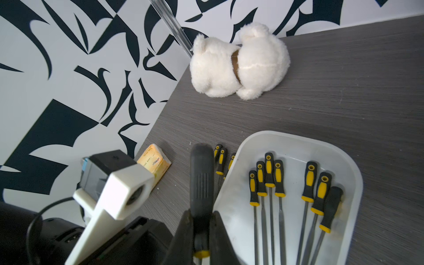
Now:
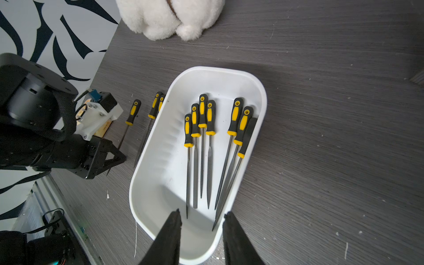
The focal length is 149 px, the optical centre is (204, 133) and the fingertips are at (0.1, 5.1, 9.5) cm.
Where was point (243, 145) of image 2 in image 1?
[325, 216]
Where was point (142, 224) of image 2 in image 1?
out of view
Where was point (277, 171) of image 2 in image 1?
[377, 256]
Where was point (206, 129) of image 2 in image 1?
[275, 190]
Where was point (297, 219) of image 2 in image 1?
out of view
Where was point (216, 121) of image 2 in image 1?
[285, 182]
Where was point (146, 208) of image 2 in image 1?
out of view
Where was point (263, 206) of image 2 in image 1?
out of view
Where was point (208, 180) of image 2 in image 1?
[282, 250]
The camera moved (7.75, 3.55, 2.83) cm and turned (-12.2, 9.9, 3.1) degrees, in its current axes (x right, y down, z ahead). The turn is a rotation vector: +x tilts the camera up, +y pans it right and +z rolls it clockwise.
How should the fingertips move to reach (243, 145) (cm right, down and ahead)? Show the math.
In image 1: (325, 216)
Lens distortion: small
With the camera's turn undone = (325, 216) rotated by (12.2, -9.9, -3.1) degrees = (283, 167)
Disparity in x = 283 - 243 = 40 px
Pixels from centre = 283 - 204 = 79 px
Depth = (focal length × move right - pixels from centre × move ahead) / disparity = (149 × 7.75 - 79 × 2.83) / 40 = (1154.75 - 223.57) / 40 = 931.18 / 40 = 23.3 cm
Right of the camera ≈ 6.2 cm
Down from the camera ≈ 1.7 cm
From the fingertips = (right, down, depth) - fingertips = (6.2, 1.7, 23.3) - (0.1, 5.1, 9.5) = (6.1, -3.4, 13.8) cm
Is that point where the fingertips would close? no
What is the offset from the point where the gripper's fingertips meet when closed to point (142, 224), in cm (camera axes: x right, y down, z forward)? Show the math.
In image 1: out of view, so can't triangulate
Estimated depth ≈ 21.8 cm
Right of the camera ≈ -9.0 cm
Down from the camera ≈ 12.4 cm
From the fingertips = (right, down, depth) - fingertips = (-9.0, 12.4, 21.8) - (0.1, 5.1, 9.5) = (-9.1, 7.3, 12.3) cm
Is that point where the fingertips would close? no
